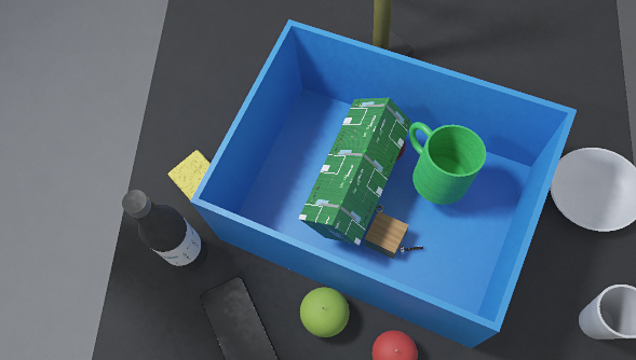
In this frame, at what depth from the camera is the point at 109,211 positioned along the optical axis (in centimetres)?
184.4

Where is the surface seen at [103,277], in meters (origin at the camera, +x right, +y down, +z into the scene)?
(-0.677, 0.308, 1.759)

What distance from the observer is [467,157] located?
0.82 metres

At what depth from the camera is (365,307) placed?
0.83 metres

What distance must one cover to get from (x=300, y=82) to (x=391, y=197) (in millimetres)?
244

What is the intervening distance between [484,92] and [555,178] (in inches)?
7.79

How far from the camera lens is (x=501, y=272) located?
74.7 centimetres

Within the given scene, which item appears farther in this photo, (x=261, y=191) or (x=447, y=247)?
(x=261, y=191)

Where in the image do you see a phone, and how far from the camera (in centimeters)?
(239,331), 81.7 centimeters

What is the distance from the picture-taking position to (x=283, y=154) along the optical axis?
0.93 metres

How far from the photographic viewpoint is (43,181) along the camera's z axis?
190.4cm

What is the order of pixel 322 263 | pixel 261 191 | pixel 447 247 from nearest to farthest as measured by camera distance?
1. pixel 322 263
2. pixel 447 247
3. pixel 261 191

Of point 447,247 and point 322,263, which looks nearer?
point 322,263

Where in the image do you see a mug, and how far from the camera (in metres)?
(449, 156), 0.852 metres

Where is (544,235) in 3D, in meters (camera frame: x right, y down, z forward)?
(0.330, 0.082, 0.850)

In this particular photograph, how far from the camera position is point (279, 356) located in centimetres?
80.8

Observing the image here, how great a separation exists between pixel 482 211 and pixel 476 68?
25.2 cm

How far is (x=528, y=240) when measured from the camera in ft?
2.22

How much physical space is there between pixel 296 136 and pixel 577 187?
1.420ft

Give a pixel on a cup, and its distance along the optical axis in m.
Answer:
(618, 314), 0.780 m
